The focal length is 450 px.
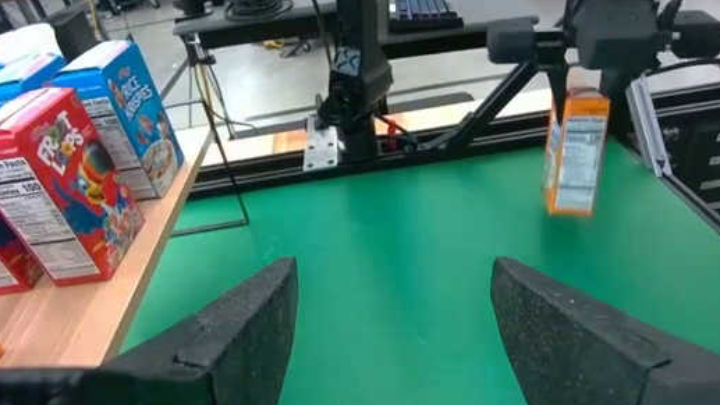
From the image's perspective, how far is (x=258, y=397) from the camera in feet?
0.256

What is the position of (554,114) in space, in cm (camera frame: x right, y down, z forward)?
(20.8, -9.4, 48.0)

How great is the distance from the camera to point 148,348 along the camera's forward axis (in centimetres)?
6.3

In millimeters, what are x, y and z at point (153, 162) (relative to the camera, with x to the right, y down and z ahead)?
(-183, -36, 396)

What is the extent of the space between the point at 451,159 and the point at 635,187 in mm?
231

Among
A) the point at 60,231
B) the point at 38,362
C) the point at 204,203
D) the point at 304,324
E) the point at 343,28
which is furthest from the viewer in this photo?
the point at 204,203

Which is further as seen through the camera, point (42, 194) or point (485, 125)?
point (485, 125)

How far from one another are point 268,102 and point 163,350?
2.993 m

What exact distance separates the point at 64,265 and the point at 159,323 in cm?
18.9

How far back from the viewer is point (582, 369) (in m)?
0.071

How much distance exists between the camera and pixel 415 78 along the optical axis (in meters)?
2.912

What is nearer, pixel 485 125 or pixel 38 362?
pixel 38 362

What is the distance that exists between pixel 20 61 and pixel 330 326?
363mm

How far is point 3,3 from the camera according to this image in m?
3.407

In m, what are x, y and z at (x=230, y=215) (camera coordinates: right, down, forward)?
(-0.179, 0.017, 0.621)

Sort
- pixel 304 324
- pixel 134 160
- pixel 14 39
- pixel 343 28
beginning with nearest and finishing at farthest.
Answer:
1. pixel 134 160
2. pixel 304 324
3. pixel 343 28
4. pixel 14 39

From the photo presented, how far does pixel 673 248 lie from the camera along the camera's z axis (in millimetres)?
462

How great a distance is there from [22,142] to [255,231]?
13.17 inches

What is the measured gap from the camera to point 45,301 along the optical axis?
1.035 ft

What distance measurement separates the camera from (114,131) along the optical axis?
36.0 cm

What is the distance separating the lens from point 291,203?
621 millimetres

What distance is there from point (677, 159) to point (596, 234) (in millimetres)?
287

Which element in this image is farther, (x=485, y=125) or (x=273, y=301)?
(x=485, y=125)
